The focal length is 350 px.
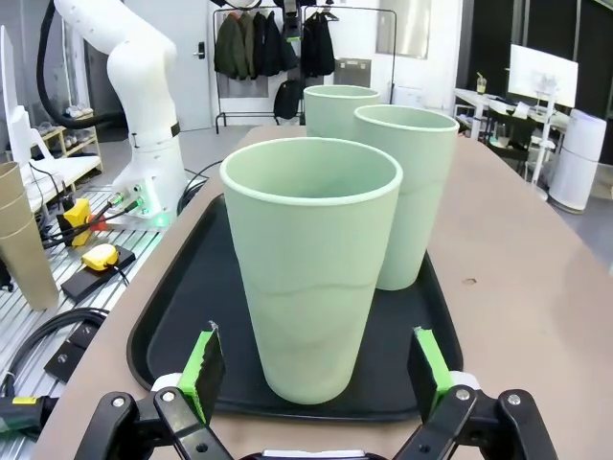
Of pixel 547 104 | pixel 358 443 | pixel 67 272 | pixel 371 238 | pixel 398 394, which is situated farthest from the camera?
pixel 547 104

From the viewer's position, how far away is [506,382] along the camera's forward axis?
9.10 inches

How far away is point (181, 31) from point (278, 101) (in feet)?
4.799

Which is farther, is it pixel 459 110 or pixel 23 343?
pixel 459 110

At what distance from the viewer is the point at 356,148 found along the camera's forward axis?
0.189m

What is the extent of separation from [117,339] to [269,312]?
18.0 centimetres

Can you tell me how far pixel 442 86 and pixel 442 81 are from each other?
60 mm

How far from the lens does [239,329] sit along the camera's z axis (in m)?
0.279

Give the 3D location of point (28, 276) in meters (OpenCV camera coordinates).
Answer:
(-0.455, 0.054, 0.433)

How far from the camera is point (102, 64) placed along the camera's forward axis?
12.383ft

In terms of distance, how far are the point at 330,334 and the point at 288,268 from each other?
52 millimetres

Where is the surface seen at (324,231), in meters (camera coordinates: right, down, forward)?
(0.006, -0.005, 0.135)

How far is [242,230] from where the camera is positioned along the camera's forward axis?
149mm

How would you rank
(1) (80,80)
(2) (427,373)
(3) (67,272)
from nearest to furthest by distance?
1. (2) (427,373)
2. (3) (67,272)
3. (1) (80,80)

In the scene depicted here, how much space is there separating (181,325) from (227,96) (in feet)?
13.499

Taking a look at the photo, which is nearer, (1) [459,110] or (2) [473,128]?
(2) [473,128]

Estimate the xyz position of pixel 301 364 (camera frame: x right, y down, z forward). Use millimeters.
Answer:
(-4, 70, 193)

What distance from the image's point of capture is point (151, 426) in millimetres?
95

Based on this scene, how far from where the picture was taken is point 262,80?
3761mm

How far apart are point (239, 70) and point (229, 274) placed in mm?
3710

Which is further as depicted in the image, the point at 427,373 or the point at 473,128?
the point at 473,128

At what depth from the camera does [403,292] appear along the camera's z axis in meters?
0.320

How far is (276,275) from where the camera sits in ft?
0.499
